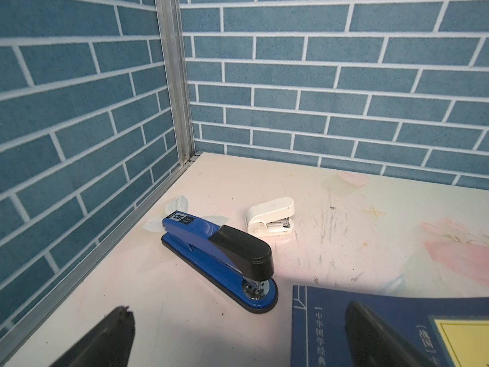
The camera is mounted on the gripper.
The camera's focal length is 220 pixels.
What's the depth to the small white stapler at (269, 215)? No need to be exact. 11 inches
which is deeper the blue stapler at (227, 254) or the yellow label the blue stapler
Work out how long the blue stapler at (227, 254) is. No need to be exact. 6 inches
